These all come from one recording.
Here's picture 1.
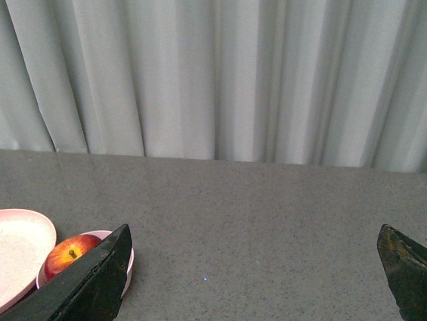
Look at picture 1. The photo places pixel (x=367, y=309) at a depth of 38.3 centimeters.
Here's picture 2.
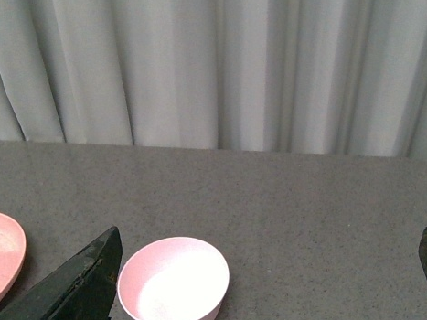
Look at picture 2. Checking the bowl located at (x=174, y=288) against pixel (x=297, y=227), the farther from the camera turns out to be pixel (x=297, y=227).
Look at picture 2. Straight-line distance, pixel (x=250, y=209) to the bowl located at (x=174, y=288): 18.2 centimeters.
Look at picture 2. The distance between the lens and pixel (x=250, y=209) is 57.3 centimeters.
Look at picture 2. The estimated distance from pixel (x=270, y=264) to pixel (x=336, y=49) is 38.8 centimeters.
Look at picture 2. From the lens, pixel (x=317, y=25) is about 62.1 centimeters away.
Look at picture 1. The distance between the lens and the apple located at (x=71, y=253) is 37.2 centimeters.
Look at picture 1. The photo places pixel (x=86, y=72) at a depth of 66.6 centimeters.
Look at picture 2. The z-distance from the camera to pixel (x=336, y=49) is 62.2 centimeters.
